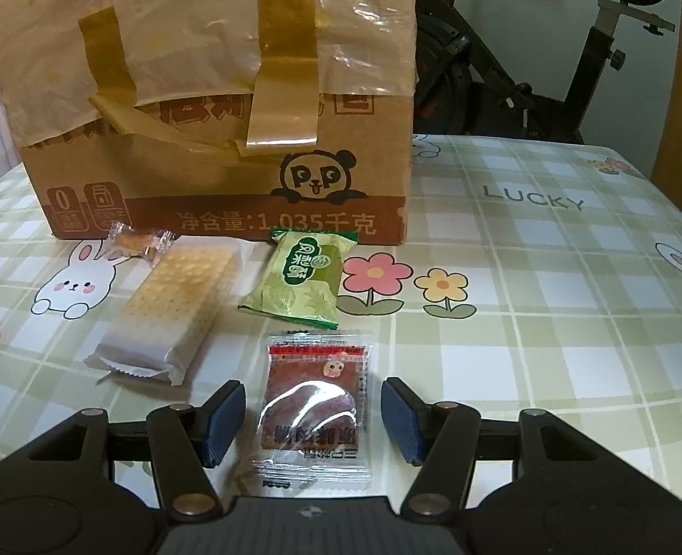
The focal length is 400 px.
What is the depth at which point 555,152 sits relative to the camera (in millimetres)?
380

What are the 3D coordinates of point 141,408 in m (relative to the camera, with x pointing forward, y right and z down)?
(0.162, -0.091, 0.060)

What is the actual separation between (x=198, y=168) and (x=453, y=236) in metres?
0.165

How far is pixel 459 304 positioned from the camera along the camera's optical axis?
0.676 feet

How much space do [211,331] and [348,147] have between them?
12.0 centimetres

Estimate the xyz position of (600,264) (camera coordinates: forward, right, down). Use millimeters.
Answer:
(227, 173, -10)

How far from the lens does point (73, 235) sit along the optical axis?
0.269m

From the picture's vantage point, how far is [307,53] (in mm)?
172

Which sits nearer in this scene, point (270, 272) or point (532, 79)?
point (270, 272)

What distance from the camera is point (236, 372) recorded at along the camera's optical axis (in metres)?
0.178

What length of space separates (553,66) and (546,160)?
0.991 metres

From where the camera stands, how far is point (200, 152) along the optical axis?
15.3 cm

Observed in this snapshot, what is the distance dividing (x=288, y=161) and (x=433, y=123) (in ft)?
3.828

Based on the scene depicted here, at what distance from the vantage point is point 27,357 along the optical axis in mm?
183

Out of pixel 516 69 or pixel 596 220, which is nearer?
pixel 596 220

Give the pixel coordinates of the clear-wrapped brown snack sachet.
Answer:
(314, 408)

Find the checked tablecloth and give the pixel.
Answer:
[556,343]

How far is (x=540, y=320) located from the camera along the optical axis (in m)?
0.193

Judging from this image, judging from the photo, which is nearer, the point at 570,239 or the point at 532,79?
the point at 570,239
